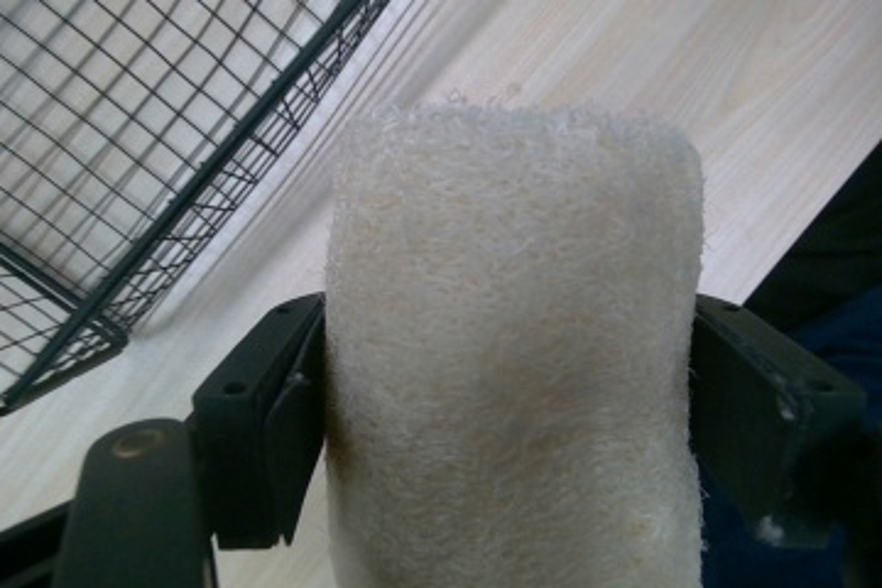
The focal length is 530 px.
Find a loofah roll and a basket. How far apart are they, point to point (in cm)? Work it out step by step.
Loofah roll: at (518, 229), depth ≈ 6.7 cm
Basket: at (123, 106), depth ≈ 20.3 cm
Difference across the image ≈ 14.9 cm
Depth difference = 20.3 - 6.7 = 13.6 cm
Straight-line distance = √(difference across the image² + depth difference²) = √(14.9² + 13.6²) = 20.2 cm
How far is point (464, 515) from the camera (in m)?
0.07
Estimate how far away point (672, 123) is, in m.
0.24
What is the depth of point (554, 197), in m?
0.07
